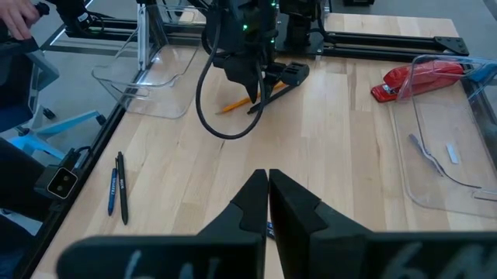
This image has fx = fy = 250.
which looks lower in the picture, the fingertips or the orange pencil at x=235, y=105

the fingertips

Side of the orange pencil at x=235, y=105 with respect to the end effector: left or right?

left

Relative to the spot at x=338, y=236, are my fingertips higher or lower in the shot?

higher

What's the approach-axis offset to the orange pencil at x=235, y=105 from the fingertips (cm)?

42.8 centimetres

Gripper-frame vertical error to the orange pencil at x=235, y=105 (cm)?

6.6 centimetres down

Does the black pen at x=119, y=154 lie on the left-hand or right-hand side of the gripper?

left

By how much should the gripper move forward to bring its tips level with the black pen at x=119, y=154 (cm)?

34.0 centimetres

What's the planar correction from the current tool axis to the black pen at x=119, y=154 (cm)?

25.4 centimetres left, 14.1 centimetres down

